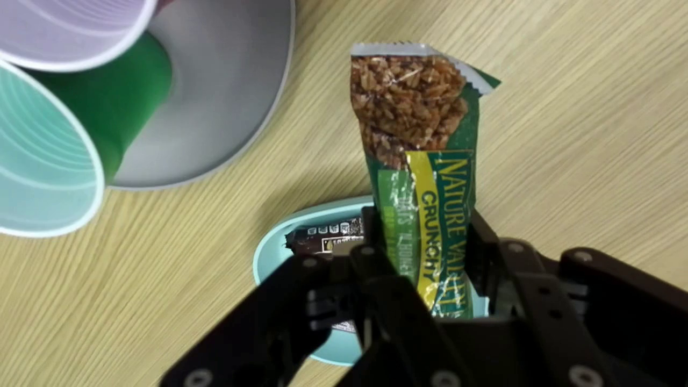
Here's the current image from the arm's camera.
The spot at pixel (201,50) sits 254 mm from the camera.
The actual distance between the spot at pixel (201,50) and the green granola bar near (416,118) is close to 177 mm.
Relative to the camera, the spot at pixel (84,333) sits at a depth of 418 mm.
